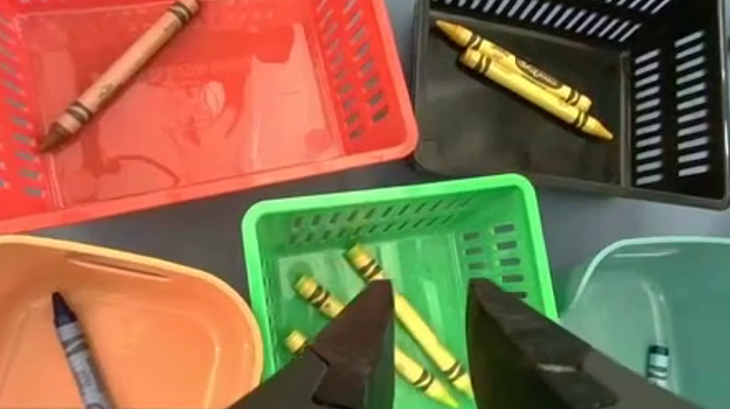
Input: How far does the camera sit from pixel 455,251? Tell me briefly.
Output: 25.6 cm or so.
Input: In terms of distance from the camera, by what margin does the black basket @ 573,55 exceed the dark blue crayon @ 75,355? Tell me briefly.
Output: by 8.5 cm
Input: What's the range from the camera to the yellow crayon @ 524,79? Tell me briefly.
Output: Close to 27.1 cm.
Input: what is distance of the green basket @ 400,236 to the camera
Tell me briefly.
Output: Maybe 24.8 cm.
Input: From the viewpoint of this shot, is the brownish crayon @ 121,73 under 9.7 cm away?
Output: Nope.
